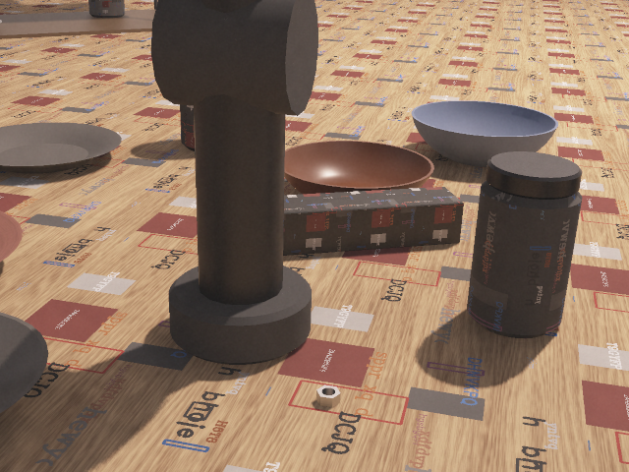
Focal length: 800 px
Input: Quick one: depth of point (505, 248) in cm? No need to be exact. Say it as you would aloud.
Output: fifty-three centimetres
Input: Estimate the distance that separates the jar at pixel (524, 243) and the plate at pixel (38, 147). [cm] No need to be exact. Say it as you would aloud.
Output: sixty-three centimetres
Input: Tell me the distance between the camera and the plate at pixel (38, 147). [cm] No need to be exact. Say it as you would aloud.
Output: ninety-four centimetres
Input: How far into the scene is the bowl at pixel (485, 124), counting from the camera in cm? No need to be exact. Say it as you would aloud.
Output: one hundred two centimetres
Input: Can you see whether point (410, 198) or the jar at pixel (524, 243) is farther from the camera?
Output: point (410, 198)
